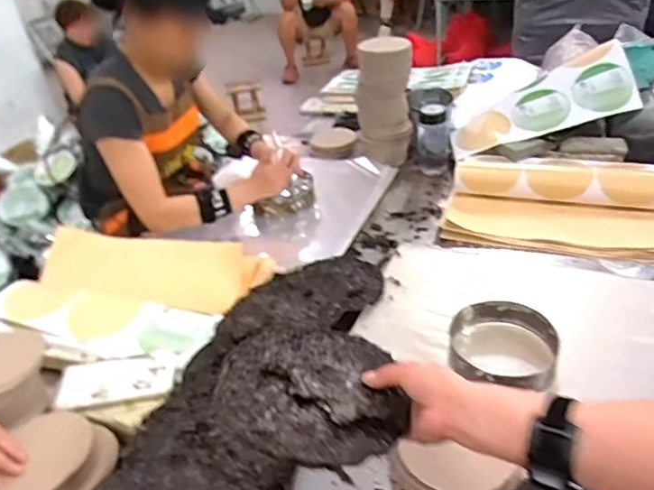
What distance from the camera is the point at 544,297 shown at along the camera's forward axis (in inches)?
39.78

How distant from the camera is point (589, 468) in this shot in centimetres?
42.3

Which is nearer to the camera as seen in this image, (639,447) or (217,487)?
(639,447)

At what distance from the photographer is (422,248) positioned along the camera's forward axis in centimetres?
121.8

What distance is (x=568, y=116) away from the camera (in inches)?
55.87

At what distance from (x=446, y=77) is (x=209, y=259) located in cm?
133.2

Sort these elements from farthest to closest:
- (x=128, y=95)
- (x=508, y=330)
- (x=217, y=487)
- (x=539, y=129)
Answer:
(x=539, y=129) → (x=128, y=95) → (x=508, y=330) → (x=217, y=487)

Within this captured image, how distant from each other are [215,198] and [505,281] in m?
0.695

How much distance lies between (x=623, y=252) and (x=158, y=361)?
92.9cm

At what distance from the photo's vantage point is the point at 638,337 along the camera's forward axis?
0.941 meters

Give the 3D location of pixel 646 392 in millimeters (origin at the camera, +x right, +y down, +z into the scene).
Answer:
(502, 231, 863)

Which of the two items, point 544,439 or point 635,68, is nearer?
point 544,439

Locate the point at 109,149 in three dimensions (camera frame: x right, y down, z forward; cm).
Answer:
(-49.3, -21.7, 124.7)

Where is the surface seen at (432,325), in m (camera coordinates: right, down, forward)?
(0.197, 0.150, 1.024)

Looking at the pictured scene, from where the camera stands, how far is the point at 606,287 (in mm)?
1051

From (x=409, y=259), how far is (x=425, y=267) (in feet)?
0.144

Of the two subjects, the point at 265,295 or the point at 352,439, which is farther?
the point at 265,295

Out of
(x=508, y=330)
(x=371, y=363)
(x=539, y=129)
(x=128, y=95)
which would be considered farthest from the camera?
(x=539, y=129)

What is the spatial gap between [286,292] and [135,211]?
47.3 centimetres

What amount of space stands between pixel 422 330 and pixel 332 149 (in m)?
0.825

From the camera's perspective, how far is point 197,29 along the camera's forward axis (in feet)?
4.347

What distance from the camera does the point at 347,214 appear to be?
146.7cm

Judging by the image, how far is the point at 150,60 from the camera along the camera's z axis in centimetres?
129.1
